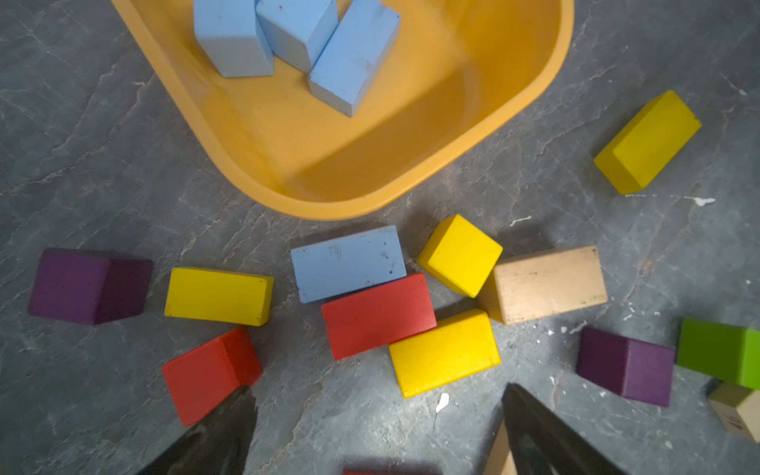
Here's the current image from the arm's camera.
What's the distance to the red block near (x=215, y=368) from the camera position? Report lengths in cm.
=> 12 cm
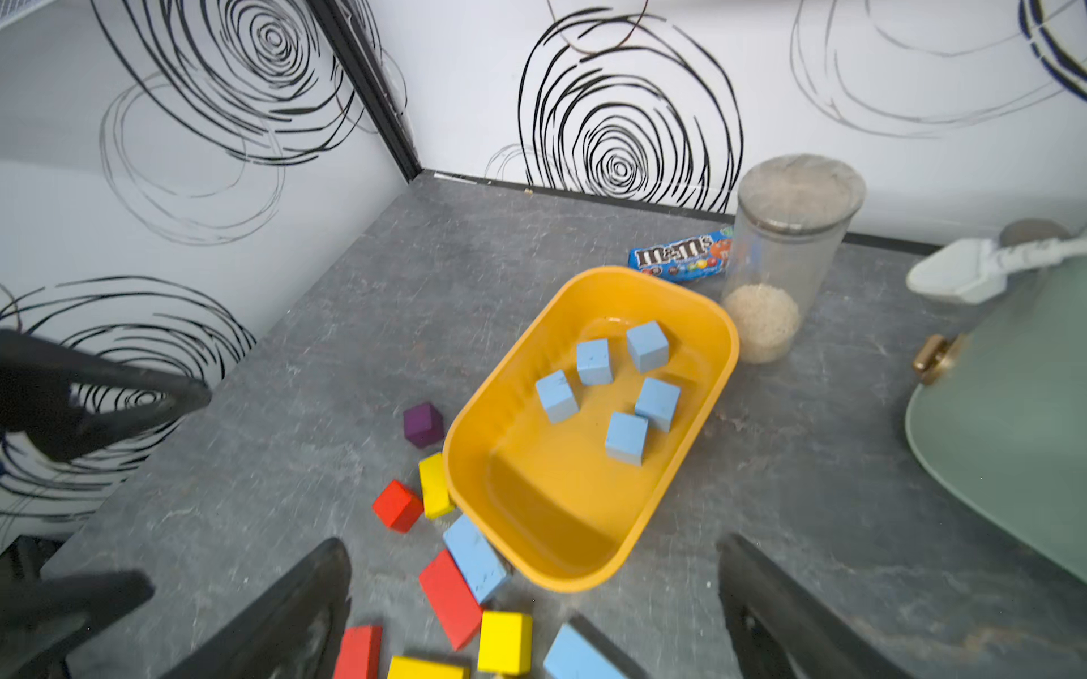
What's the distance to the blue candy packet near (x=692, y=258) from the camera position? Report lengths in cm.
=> 42 cm
